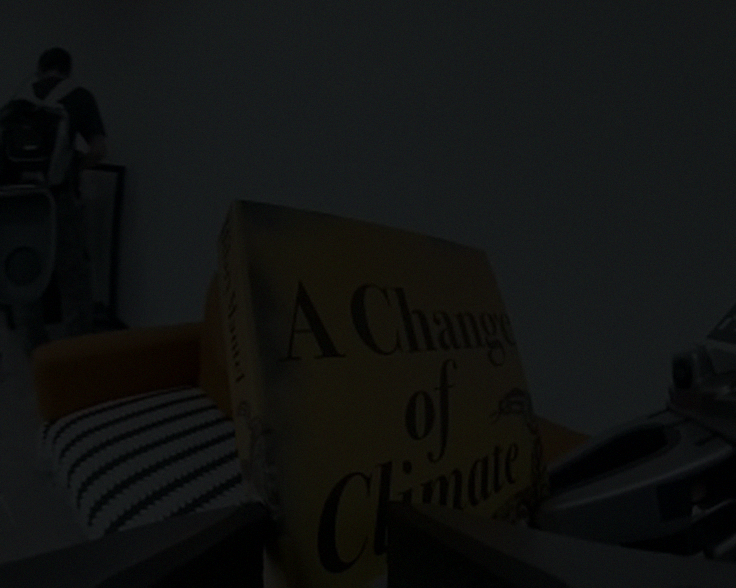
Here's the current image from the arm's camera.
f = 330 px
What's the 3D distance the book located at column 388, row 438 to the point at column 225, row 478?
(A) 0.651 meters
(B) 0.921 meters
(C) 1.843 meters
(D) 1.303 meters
A
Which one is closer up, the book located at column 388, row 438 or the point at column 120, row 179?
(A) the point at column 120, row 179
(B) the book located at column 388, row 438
B
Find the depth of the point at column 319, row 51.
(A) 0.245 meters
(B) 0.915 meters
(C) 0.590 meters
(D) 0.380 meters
B
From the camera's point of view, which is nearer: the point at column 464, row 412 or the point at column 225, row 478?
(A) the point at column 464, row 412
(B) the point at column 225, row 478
A
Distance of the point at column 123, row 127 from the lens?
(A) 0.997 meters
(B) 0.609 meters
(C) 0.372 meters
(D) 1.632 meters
D
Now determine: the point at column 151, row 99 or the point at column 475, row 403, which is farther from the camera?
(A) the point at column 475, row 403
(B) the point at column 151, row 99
B
